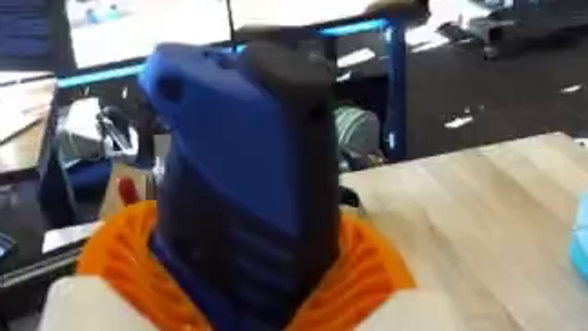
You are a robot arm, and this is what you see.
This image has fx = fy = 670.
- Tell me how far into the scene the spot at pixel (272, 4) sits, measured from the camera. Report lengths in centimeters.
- 252.1 cm
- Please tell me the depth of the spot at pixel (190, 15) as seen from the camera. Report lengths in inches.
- 95.4 in
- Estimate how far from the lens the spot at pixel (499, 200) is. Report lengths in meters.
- 0.888 m
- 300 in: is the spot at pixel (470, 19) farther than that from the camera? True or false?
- false
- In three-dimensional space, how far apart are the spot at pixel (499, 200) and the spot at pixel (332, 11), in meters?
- 1.581 m
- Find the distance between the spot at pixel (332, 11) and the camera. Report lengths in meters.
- 2.352 m
